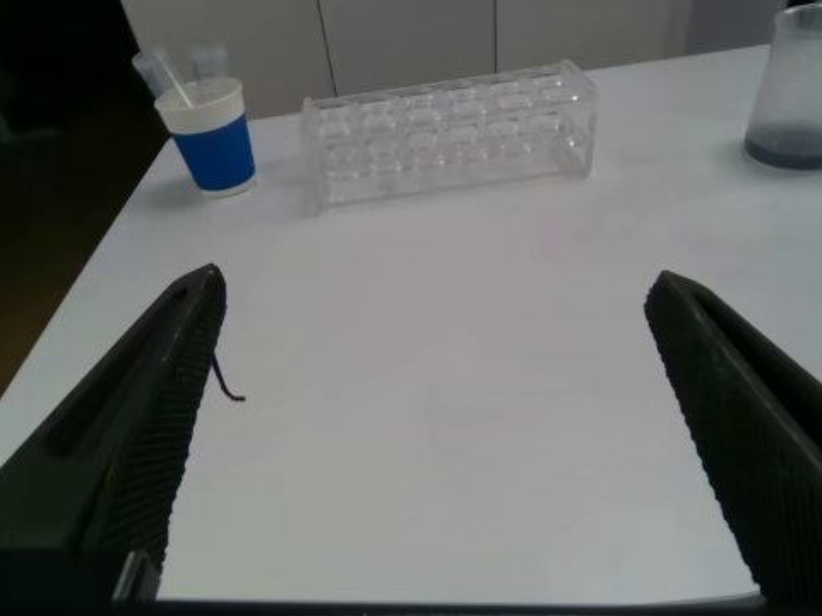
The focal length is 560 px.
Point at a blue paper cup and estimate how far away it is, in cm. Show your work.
Pixel: (209, 129)
Opposite edges: (195, 84), (223, 195)
Span in the image = √((223 - 195)² + (195 - 84)²) = 114 px
True span ≈ 10.1 cm
Depth = focal length · true span / span in the image = 560 · 10.1 / 114 = 49.6 cm
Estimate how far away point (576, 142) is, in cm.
45.9
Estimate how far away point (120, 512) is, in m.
0.07
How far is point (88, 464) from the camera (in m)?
0.07
